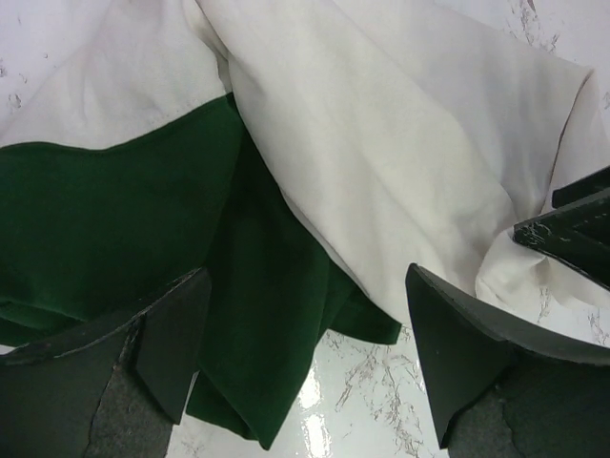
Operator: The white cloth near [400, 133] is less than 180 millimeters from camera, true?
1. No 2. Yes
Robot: 1. No
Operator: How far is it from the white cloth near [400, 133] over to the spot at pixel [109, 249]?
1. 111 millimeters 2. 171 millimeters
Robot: 2. 171 millimeters
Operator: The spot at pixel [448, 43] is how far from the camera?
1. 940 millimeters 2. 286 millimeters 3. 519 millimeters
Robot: 2. 286 millimeters
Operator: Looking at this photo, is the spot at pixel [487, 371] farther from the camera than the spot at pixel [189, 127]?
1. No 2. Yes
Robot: 1. No
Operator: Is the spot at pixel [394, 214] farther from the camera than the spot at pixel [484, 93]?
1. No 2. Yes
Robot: 1. No
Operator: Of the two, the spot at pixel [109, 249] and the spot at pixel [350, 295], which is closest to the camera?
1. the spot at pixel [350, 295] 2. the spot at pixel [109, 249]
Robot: 2. the spot at pixel [109, 249]
